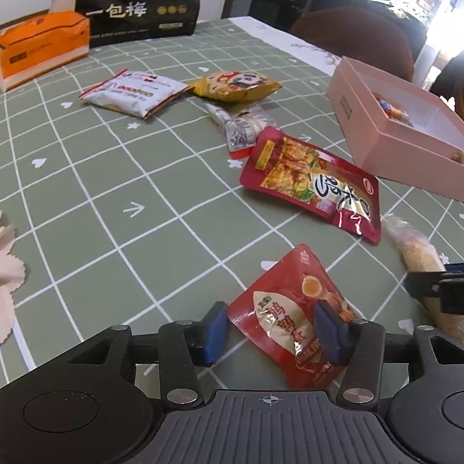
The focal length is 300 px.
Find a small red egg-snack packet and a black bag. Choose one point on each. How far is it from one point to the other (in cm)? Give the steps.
Small red egg-snack packet: at (285, 167), depth ≈ 23.9 cm
Black bag: at (125, 7), depth ≈ 34.9 cm
Offset in the image plane ≈ 42.2 cm
Depth offset = 34.9 − 23.9 = 11.0 cm
Distance = √(offset in the image plane² + depth offset²) = √(42.2² + 11.0²) = 43.6 cm
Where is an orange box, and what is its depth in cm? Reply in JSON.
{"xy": [59, 28], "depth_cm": 26.1}
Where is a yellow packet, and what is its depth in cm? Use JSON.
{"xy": [225, 86], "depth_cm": 27.7}
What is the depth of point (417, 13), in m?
1.462
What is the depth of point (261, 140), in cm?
26.1
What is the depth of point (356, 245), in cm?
22.9
